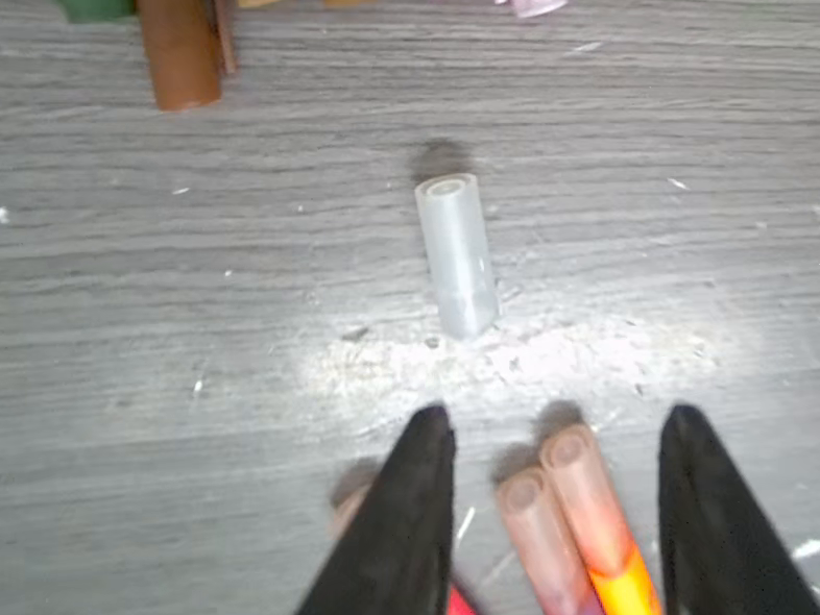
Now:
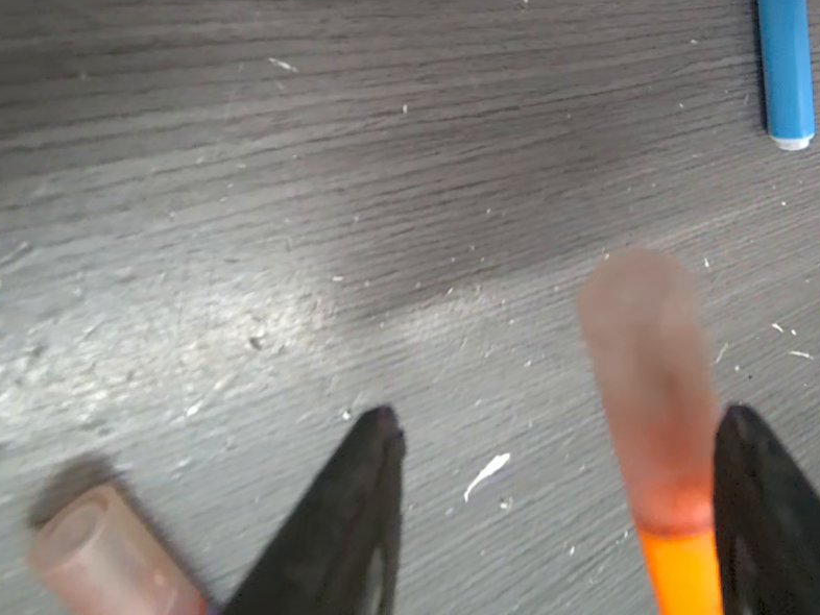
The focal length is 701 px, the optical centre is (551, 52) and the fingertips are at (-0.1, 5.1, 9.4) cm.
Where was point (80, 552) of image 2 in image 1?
[527, 512]
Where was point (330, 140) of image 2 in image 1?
[705, 243]
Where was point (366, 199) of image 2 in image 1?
[726, 293]
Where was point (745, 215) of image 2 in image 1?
out of view
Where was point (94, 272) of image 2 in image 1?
[550, 315]
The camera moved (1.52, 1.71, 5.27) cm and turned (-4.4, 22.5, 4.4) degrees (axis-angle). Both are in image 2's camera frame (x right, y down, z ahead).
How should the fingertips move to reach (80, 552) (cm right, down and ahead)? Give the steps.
In image 1: (527, 512)
Lens distortion: small
Without the rotation = (527, 512) rotated by (4.4, -22.5, -4.4) degrees = (278, 484)
Shift in x = 278 - 80 = 198 px
Pixels from centre = 278 - 551 = -273 px
Depth = (focal length * move right - pixels from centre * move ahead) / shift = (701 * 1.52 - (-273) * 5.27) / 198 = (1065.52 - (-1438.71)) / 198 = 2504.23 / 198 = 12.6 cm
Right of the camera ~ -8.5 cm
Down from the camera ~ 8.4 cm
From the fingertips = (right, down, depth) - fingertips = (-8.5, 8.4, 12.6) - (-0.1, 5.1, 9.4) = (-8.4, 3.3, 3.2) cm
If I closed now, would that point be between the fingertips? no
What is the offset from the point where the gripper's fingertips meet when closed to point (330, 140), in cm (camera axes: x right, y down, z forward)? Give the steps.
In image 1: (705, 243)
Lens distortion: small
Without the rotation = (705, 243) rotated by (4.4, -22.5, -4.4) degrees = (438, 182)
Shift in x = 438 - 330 = 108 px
Pixels from centre = 438 - 551 = -113 px
Depth = (focal length * move right - pixels from centre * move ahead) / shift = (701 * 1.52 - (-113) * 5.27) / 108 = (1065.52 - (-595.51)) / 108 = 1661.03 / 108 = 15.4 cm
Right of the camera = (x - centre x) * depth / focal length = (330 - 551) * 15.4 / 701 = -4.9 cm
Down from the camera = (y - centre y) * depth / focal length = (140 - 52) * 15.4 / 701 = 1.9 cm
From the fingertips = (right, down, depth) - fingertips = (-4.9, 1.9, 15.4) - (-0.1, 5.1, 9.4) = (-4.8, -3.2, 6.0) cm
If I closed now, would that point be between the fingertips? no
